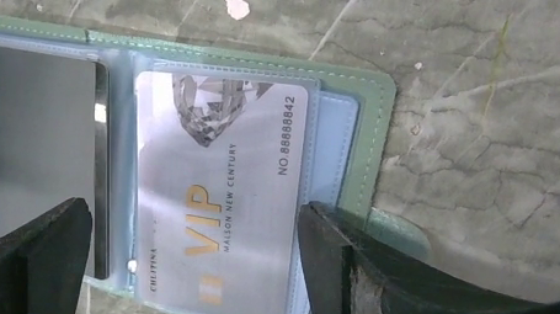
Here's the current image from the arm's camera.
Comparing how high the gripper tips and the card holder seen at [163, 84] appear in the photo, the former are lower.
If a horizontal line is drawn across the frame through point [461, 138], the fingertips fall below it.
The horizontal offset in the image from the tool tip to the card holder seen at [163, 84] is 1.3 cm to the left.
